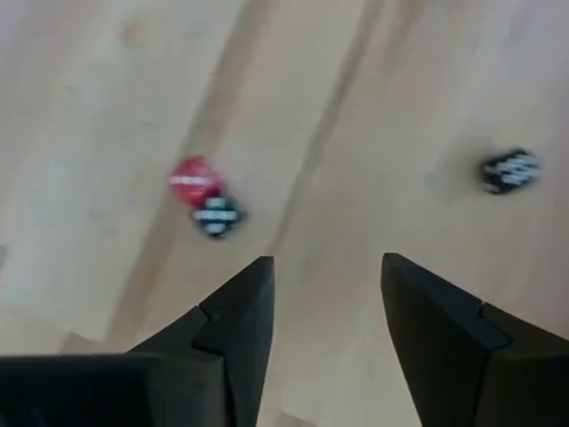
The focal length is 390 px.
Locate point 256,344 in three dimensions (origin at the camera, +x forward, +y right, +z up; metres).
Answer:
(0.082, -0.006, -0.027)

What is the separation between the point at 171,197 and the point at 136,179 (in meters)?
0.014

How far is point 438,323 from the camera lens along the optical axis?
0.235 feet

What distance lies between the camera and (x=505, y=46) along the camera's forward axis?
0.473ft

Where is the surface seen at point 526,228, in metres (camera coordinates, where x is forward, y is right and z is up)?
(0.143, 0.092, -0.006)

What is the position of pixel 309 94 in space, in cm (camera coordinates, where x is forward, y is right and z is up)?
(14.3, 0.9, 4.4)

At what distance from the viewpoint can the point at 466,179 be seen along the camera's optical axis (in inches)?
5.64

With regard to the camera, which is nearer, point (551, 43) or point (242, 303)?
point (242, 303)

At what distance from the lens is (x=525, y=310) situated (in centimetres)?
14.3

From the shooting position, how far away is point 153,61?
14.2 centimetres

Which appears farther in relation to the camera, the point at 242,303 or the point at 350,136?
the point at 350,136

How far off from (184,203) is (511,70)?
13.3 centimetres

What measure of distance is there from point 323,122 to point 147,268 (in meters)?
0.083

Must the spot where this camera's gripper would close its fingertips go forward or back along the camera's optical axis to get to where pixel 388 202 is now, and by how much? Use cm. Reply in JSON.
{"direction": "forward", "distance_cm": 3.4}

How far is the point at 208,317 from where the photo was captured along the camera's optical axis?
71 mm

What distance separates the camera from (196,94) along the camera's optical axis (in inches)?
5.60

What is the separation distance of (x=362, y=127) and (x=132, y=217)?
90mm

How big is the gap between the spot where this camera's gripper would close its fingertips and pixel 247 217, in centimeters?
4.6

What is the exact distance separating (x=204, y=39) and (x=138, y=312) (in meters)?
0.102

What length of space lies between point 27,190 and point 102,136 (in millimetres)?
33

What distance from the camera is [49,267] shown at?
0.141 m

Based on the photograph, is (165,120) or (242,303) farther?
(165,120)

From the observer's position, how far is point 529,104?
5.66 inches

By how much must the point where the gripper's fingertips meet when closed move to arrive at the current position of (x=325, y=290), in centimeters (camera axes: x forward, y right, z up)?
(3.3, 0.1, -1.0)

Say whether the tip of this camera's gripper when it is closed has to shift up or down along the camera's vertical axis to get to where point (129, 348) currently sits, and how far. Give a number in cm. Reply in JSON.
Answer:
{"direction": "down", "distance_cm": 3.1}
